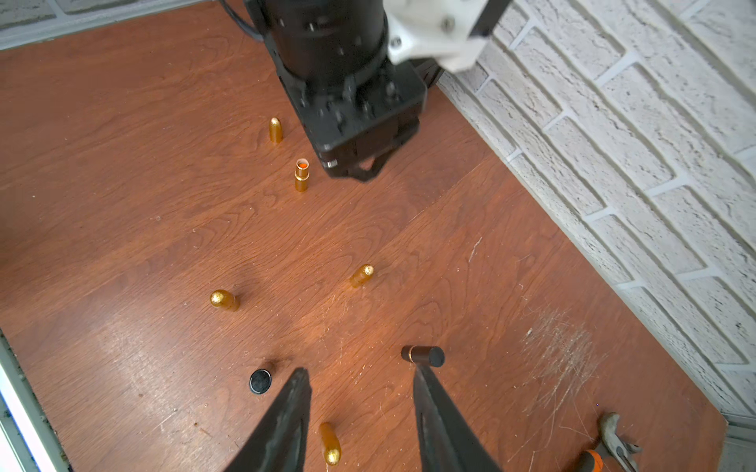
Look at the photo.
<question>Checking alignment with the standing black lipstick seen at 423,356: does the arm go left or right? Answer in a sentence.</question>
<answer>Relative to my fingers, the standing black lipstick seen at 423,356 is on my right.</answer>
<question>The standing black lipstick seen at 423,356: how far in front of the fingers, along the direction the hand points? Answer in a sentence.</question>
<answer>The along-axis distance from the fingertips to the standing black lipstick seen at 423,356 works out to 148 mm.</answer>
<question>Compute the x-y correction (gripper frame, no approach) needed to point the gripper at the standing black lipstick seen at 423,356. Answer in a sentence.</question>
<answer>The sideways and vertical offset from the gripper's axis to the standing black lipstick seen at 423,356 is 64 mm to the right and 163 mm down.</answer>
